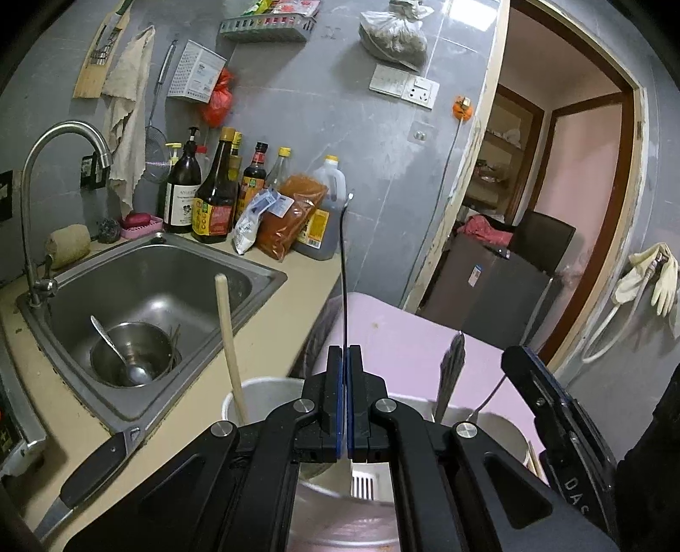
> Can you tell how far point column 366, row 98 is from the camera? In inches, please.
22.2 in.
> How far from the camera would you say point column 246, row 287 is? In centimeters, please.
46.4 cm.
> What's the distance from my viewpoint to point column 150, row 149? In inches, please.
18.3 in.
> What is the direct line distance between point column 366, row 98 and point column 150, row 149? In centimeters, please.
56.0 cm.
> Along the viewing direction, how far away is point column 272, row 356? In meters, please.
0.308 m.
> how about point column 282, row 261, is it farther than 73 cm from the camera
No.
